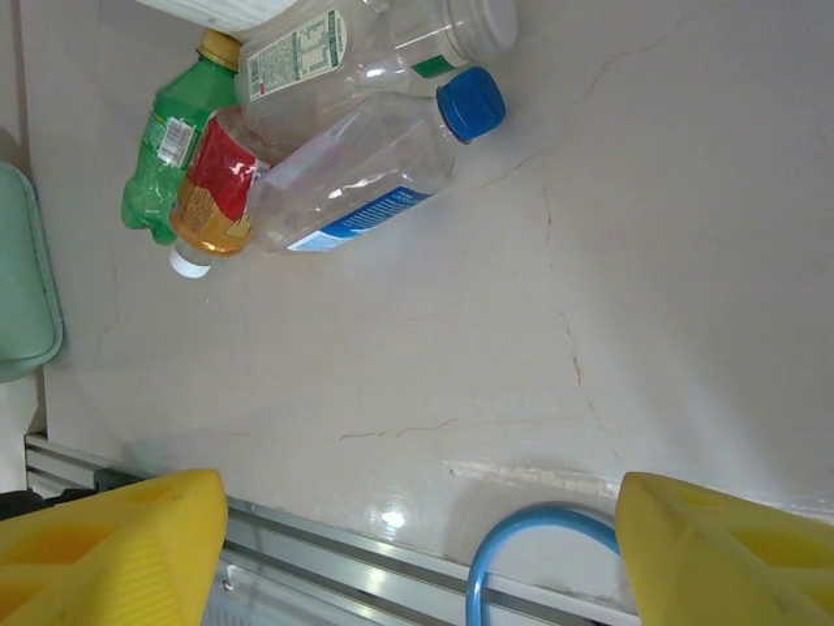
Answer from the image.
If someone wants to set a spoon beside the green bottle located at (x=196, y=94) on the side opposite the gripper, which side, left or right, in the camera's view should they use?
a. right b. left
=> b
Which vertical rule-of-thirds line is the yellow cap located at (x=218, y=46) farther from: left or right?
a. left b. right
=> b
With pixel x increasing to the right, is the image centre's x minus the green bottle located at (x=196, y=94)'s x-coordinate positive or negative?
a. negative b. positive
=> b
